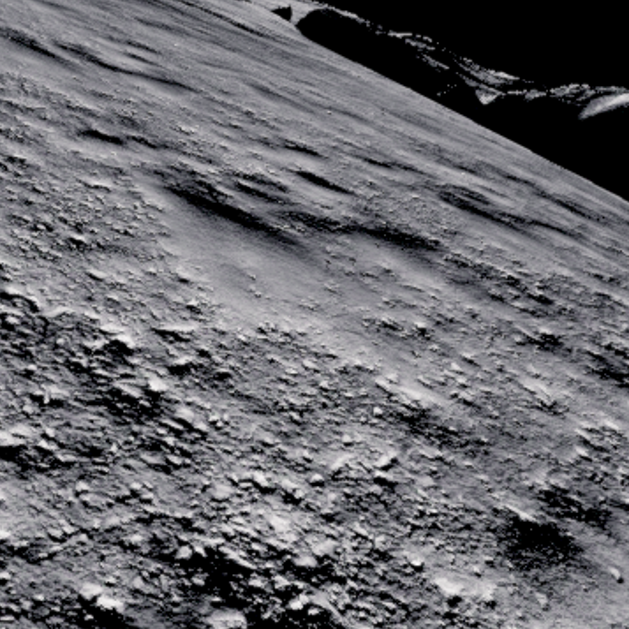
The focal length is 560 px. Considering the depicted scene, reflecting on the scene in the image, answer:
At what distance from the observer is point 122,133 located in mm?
4786

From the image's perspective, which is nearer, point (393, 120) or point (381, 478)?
point (381, 478)

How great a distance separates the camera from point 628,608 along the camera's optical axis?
2.47 metres

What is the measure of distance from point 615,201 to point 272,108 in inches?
423

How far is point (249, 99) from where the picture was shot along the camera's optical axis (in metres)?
8.10

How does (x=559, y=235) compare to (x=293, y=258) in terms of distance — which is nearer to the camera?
(x=293, y=258)

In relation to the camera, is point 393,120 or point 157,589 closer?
point 157,589

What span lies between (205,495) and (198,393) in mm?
504

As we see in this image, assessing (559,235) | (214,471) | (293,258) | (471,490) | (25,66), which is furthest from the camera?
(559,235)

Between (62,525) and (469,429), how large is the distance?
2.04 metres

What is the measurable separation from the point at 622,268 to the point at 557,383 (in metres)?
4.45

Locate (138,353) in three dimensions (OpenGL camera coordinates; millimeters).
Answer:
(-780, -160, -2442)

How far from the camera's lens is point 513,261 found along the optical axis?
5.98 metres

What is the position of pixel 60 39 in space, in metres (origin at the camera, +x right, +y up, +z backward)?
(-3.52, 3.81, -7.03)

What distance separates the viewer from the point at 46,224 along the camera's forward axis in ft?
9.80

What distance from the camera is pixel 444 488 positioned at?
2.59 metres

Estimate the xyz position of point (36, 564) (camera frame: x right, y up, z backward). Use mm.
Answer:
(-765, -671, -1565)

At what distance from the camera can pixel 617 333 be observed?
207 inches

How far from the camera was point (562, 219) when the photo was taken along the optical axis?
914 centimetres

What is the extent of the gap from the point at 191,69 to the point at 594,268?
6.38m

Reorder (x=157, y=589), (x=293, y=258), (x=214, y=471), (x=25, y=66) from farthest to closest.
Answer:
(x=25, y=66) → (x=293, y=258) → (x=214, y=471) → (x=157, y=589)

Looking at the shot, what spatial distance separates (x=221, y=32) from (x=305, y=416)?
1399cm

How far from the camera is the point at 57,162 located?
12.2ft
